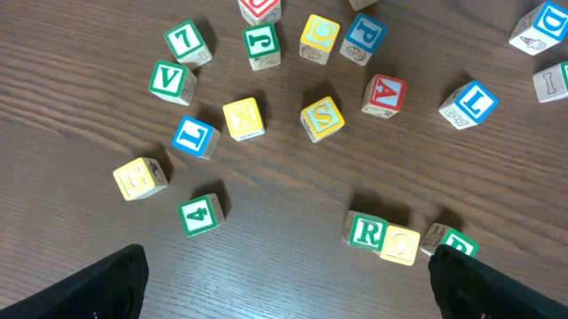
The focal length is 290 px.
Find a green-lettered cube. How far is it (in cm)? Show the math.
Location: (201, 216)
Edge pixels: (195, 198), (206, 230)
Apparent size = sqrt((206 - 195)^2 + (230 - 198)^2) = 34 px
Real size: about 3.0 cm
Depth = focal length * real size / apparent size = 290 * 3.0 / 34 = 25.6 cm
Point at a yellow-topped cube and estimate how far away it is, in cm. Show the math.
Location: (241, 112)
Edge pixels: (227, 124), (260, 115)
Apparent size = sqrt((260 - 227)^2 + (124 - 115)^2) = 34 px
Real size: about 3.0 cm
Depth = focal length * real size / apparent size = 290 * 3.0 / 34 = 25.6 cm
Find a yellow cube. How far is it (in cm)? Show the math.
Location: (140, 177)
Edge pixels: (132, 161), (149, 195)
Apparent size = sqrt((149 - 132)^2 + (195 - 161)^2) = 38 px
Real size: about 3.4 cm
Depth = focal length * real size / apparent size = 290 * 3.4 / 38 = 25.9 cm
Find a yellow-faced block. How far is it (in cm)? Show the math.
Location: (401, 244)
Edge pixels: (384, 240), (417, 250)
Apparent size = sqrt((417 - 384)^2 + (250 - 240)^2) = 34 px
Real size: about 2.9 cm
Depth = focal length * real size / apparent size = 290 * 2.9 / 34 = 24.7 cm
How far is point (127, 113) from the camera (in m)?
0.291
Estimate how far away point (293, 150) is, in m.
0.287
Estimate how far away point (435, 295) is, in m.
0.094
